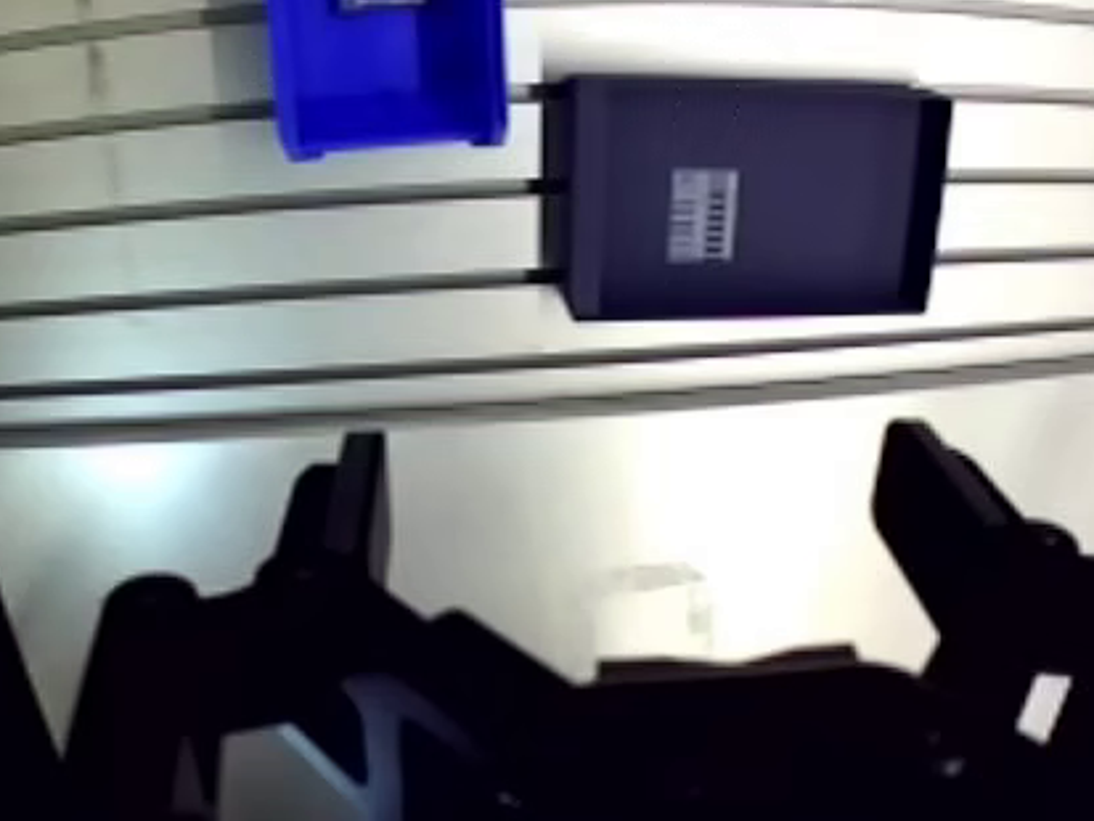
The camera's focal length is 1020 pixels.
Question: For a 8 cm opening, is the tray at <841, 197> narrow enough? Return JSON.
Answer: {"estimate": false}

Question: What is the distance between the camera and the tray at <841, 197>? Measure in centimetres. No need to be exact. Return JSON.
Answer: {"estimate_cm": 53}

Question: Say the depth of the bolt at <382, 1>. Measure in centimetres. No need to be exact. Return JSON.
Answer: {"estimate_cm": 47}

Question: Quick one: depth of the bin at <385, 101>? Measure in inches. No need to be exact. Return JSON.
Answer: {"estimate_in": 20}

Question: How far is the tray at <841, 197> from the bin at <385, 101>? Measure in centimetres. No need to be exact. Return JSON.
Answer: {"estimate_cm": 25}

